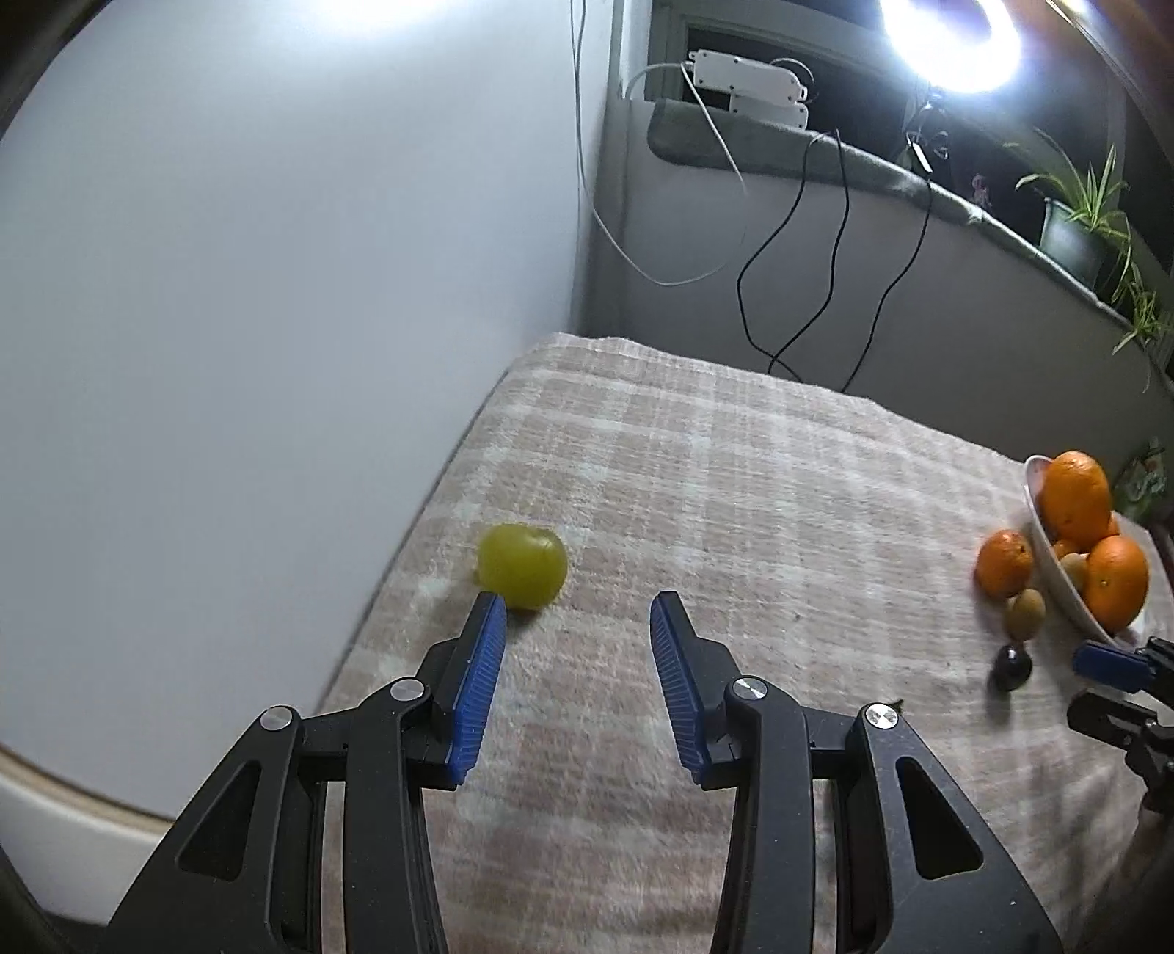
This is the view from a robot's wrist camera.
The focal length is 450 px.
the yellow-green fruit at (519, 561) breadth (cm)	3.2
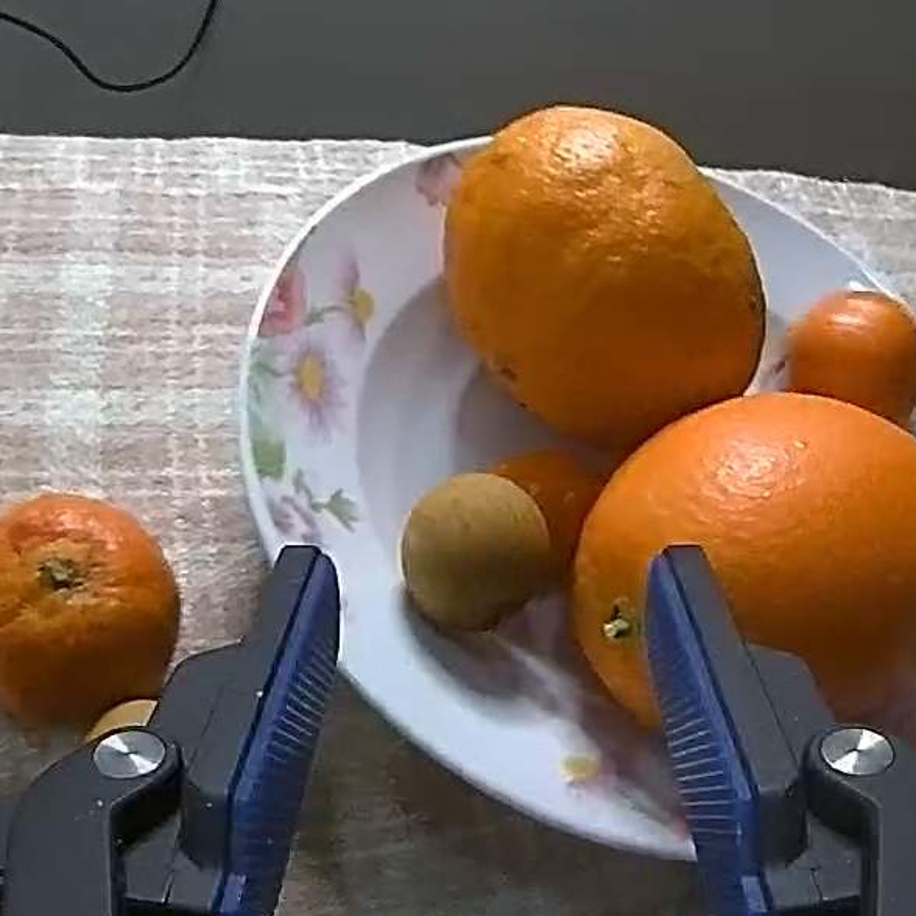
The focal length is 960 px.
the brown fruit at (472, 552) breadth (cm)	2.7
